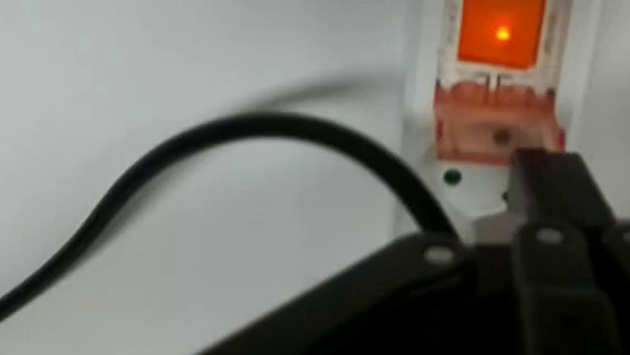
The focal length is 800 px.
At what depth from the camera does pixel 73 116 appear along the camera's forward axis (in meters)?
0.269

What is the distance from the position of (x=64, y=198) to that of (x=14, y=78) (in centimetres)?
4.4

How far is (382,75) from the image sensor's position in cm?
25.1

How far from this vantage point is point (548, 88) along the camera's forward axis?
0.685 feet

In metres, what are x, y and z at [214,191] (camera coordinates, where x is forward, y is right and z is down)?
(0.274, -0.033, 0.004)

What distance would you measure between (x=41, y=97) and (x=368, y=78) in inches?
4.14

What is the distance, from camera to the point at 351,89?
25.5 cm

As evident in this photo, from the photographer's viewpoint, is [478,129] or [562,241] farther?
[478,129]

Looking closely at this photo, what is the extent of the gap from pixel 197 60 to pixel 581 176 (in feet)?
0.469

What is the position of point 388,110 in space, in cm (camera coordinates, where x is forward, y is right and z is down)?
(25.6, 2.4, -2.2)

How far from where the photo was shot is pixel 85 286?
0.975ft

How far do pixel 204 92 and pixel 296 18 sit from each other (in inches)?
1.55

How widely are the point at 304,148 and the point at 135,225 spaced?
6.6 centimetres

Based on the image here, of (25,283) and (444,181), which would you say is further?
(25,283)

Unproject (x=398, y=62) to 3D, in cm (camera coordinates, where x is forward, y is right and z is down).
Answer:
(24.8, 2.6, -3.6)

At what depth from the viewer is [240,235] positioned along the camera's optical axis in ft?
0.923

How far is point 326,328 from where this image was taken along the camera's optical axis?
0.342 ft

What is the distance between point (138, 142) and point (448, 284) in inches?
6.94

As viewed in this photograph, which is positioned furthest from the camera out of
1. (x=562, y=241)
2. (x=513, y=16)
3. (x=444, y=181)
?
(x=444, y=181)

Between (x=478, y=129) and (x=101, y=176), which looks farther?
(x=101, y=176)

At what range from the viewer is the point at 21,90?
26.6 cm

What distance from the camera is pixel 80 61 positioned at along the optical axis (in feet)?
0.852

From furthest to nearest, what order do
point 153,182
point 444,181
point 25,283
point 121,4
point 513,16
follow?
point 25,283 → point 153,182 → point 121,4 → point 444,181 → point 513,16
